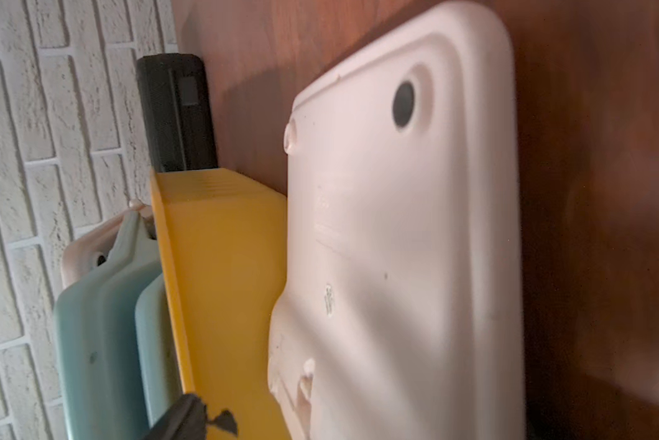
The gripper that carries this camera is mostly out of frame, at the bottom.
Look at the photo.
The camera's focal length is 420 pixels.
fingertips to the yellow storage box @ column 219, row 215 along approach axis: 92 millimetres
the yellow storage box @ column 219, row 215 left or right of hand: left
